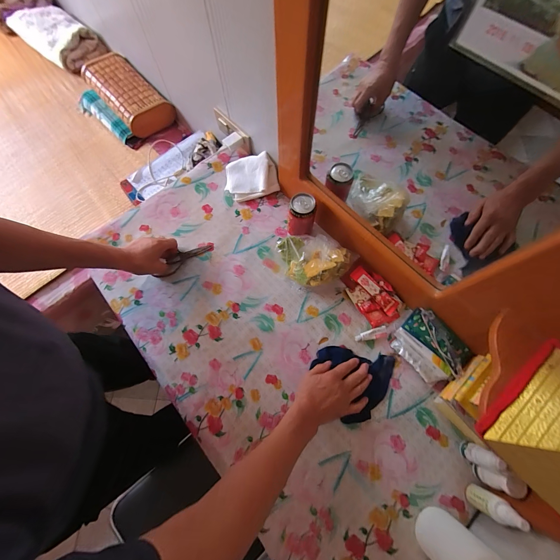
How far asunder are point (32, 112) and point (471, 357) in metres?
1.74

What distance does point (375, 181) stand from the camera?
2.156 feet

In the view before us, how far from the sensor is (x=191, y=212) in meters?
0.72

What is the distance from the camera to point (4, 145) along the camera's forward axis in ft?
3.48

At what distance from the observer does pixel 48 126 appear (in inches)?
42.38

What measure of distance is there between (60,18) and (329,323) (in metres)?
1.83

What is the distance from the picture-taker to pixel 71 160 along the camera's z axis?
3.417 feet

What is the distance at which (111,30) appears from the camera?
3.412ft

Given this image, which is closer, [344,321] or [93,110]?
[344,321]

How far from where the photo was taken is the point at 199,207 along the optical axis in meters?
0.72

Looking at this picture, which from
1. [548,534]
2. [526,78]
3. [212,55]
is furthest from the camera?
[212,55]

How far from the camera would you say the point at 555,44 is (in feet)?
0.66

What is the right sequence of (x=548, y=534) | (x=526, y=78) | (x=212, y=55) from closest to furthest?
(x=526, y=78) < (x=548, y=534) < (x=212, y=55)

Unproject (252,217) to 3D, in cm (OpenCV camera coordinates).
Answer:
(-7.2, -16.2, 70.1)

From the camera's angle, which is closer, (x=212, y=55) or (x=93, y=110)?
(x=212, y=55)

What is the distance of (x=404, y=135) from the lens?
0.78m

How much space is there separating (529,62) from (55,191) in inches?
51.56

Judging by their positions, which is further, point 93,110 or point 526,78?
point 93,110

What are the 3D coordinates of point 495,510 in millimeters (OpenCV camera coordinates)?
(353, 378, 441)

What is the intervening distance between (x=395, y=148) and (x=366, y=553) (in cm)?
92.8

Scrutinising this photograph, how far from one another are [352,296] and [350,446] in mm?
308

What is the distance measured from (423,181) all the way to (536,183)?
22.9 cm

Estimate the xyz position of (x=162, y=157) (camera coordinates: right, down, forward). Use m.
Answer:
(-0.403, -0.417, 0.919)
